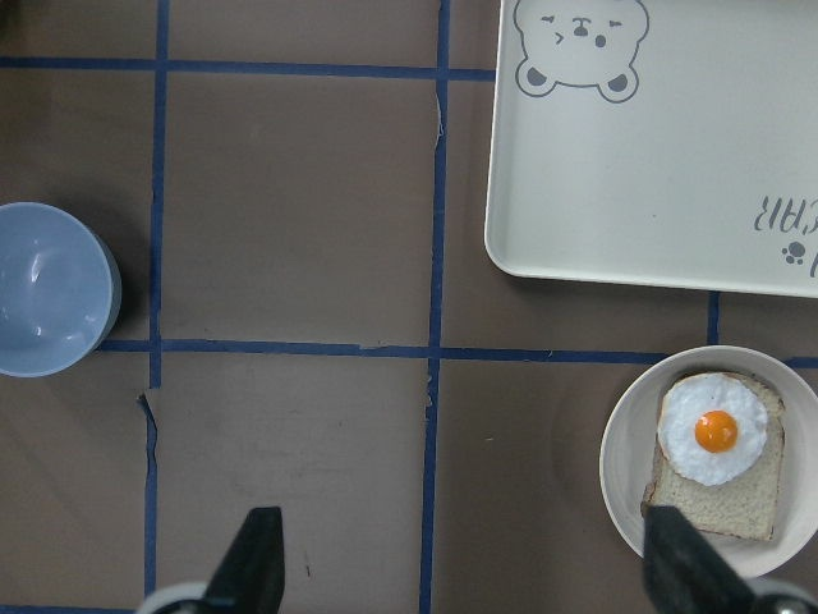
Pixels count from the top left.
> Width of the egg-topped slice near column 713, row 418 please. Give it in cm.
9.0 centimetres
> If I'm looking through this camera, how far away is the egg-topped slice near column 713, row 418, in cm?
48.1 centimetres
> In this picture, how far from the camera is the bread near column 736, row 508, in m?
0.495 metres
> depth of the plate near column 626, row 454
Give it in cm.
50.4 centimetres
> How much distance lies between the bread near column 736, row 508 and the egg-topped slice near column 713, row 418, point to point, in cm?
8.4 centimetres
